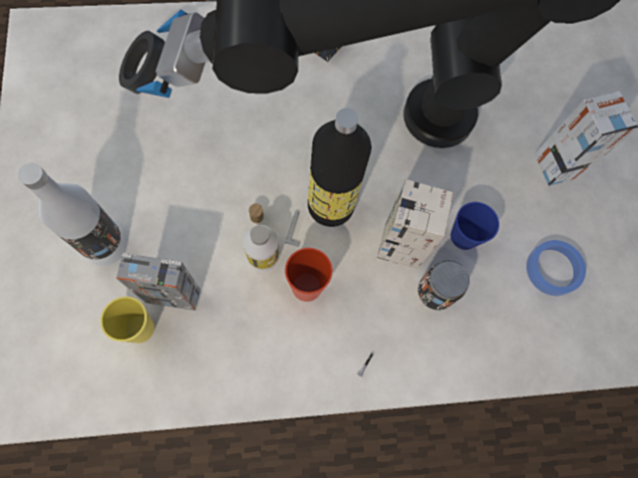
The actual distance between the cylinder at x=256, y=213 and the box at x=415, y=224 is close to 29.9 centimetres.
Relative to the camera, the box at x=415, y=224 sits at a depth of 82.6 centimetres.
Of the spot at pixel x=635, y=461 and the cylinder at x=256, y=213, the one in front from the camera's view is the cylinder at x=256, y=213.
